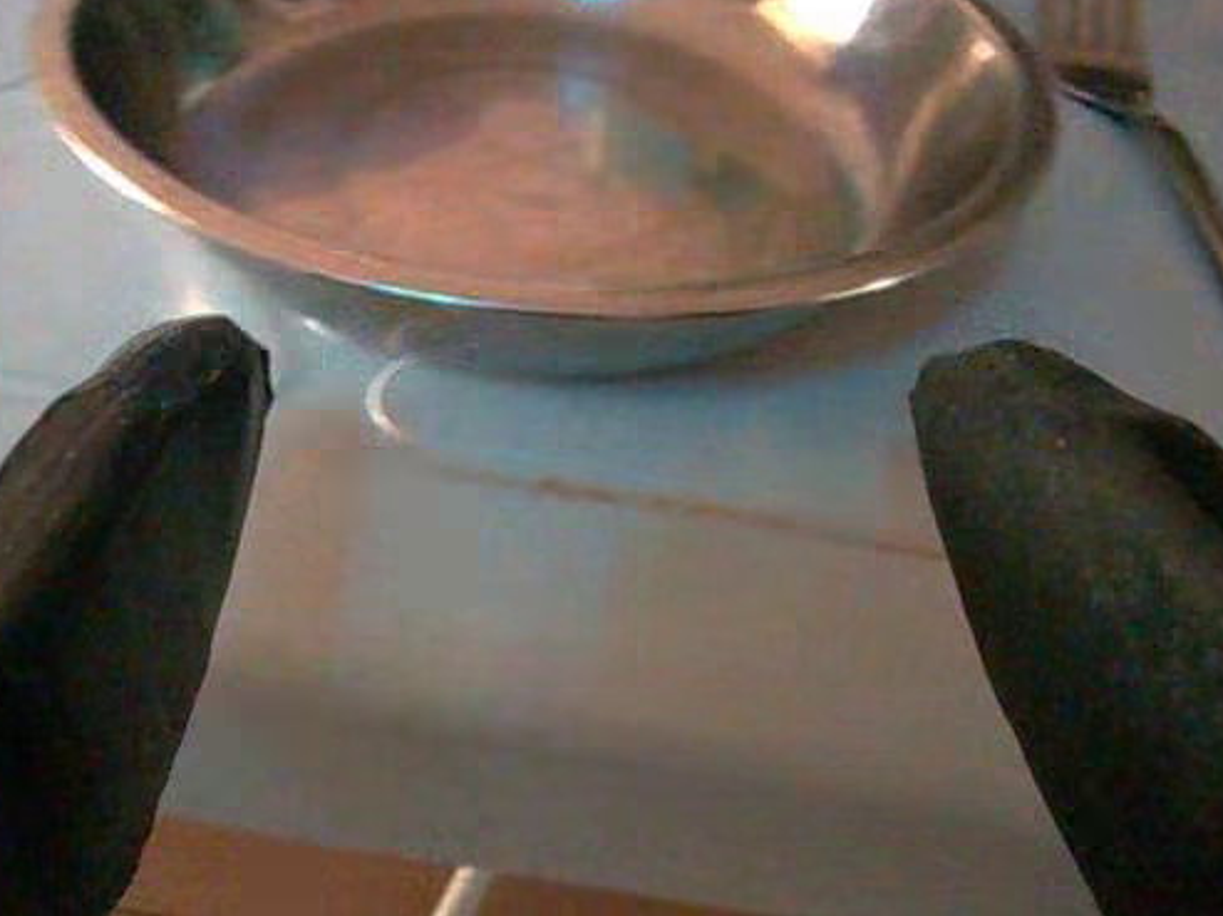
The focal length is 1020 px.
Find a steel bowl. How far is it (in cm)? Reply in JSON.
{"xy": [519, 117], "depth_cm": 20.0}
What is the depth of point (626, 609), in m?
0.120
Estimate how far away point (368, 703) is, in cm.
11.0
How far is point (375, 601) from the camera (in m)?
0.118
